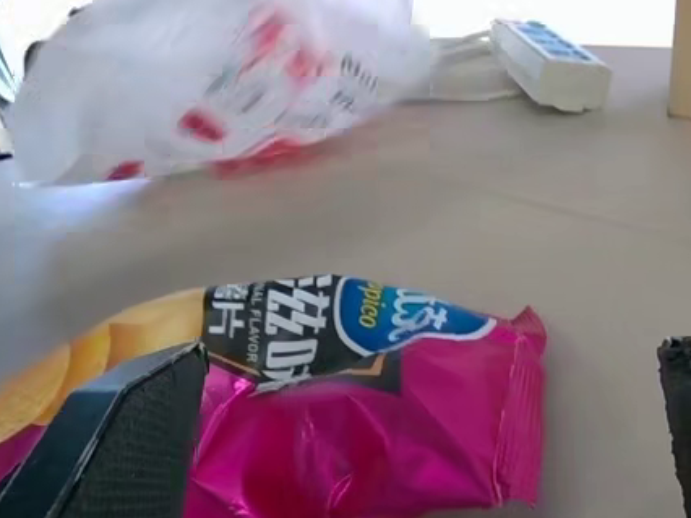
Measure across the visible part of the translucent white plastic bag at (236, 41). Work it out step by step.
Physical size ≈ 24.0 cm
Edges: (30, 71), (411, 17)
Size in pixels = √((411 - 30)² + (71 - 17)²) = 385 px
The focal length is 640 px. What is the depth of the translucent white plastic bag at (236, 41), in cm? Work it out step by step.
Distance = focal length · physical size / size in pixels = 640 · 24.0 / 385 = 39.9 cm
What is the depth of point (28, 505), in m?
0.060
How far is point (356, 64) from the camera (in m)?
0.417
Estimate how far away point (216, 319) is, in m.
0.206
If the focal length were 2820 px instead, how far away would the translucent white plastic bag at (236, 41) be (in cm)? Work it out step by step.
Distance = focal length · physical size / size in pixels = 2820 · 24.0 / 385 = 175.8 cm
